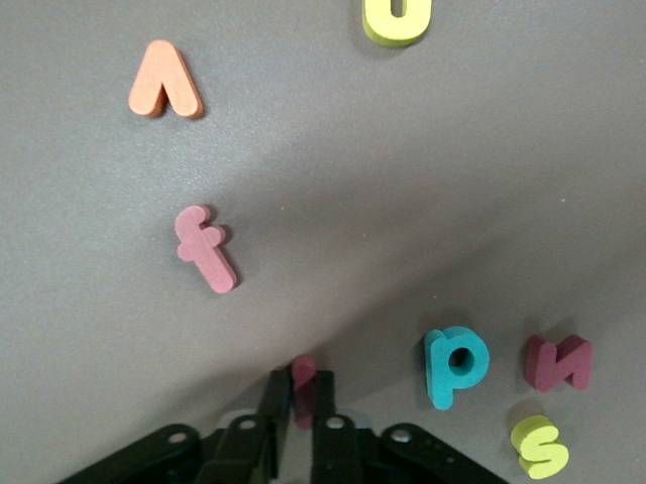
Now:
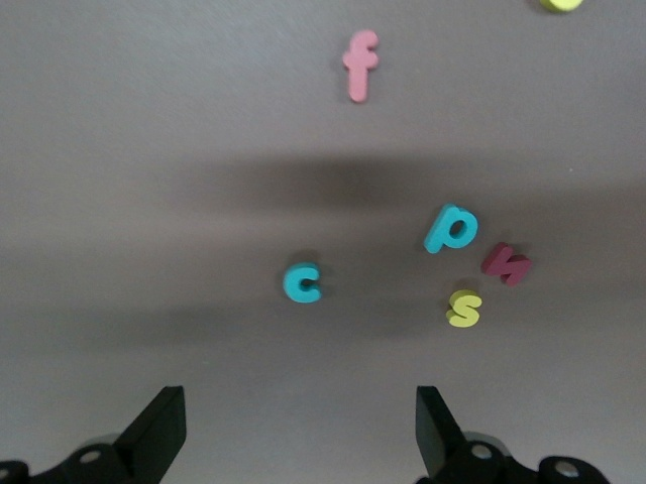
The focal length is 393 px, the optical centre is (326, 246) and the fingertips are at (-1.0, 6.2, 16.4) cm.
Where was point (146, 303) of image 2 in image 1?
out of view
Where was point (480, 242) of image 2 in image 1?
[503, 353]
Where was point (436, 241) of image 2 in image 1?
[442, 391]
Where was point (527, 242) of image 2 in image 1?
[566, 317]
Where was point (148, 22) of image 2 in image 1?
out of view
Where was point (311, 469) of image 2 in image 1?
out of view
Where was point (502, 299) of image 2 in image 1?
[584, 406]
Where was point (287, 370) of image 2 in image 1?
out of view
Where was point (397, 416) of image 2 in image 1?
out of view
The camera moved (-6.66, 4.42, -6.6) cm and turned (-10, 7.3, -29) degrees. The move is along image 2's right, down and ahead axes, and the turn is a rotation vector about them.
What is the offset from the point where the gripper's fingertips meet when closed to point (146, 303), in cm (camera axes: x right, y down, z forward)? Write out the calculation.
Same point in image 1: out of view, so can't triangulate
Depth by eye ≈ 24.4 cm
Right of the camera = (x − centre x) × depth ÷ focal length = (146 − 326) × 24.4 ÷ 393 = -11.2 cm
Down from the camera = (y − centre y) × depth ÷ focal length = (303 − 246) × 24.4 ÷ 393 = 3.5 cm
From the fingertips = (right, down, depth) − fingertips = (-11.2, 3.5, 24.4) − (-1.0, 6.2, 16.4) = (-10.2, -2.7, 8.0) cm
If I closed now, would that point be between the fingertips? no
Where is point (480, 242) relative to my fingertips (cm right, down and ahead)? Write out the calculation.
Same point in image 1: (503, 353)
Lens distortion: small
With the camera's turn undone = (503, 353) rotated by (10, -7.3, 29) degrees = (391, 336)
Parallax in y = 336 − 242 = 94 px
Pixels from centre = 336 − 246 = 90 px
Depth = (focal length × move down − pixels from centre × move ahead) ÷ parallax = (393 × 4.42 − 90 × (-6.6)) ÷ 94 = (1737.06 − (-594)) ÷ 94 = 2331.06 ÷ 94 = 24.8 cm
Right of the camera = (x − centre x) × depth ÷ focal length = (480 − 326) × 24.8 ÷ 393 = 9.7 cm
Down from the camera = (y − centre y) × depth ÷ focal length = (242 − 246) × 24.8 ÷ 393 = -0.3 cm
From the fingertips = (right, down, depth) − fingertips = (9.7, -0.3, 24.8) − (-1.0, 6.2, 16.4) = (10.7, -6.5, 8.4) cm
If I closed now, would that point be between the fingertips? no
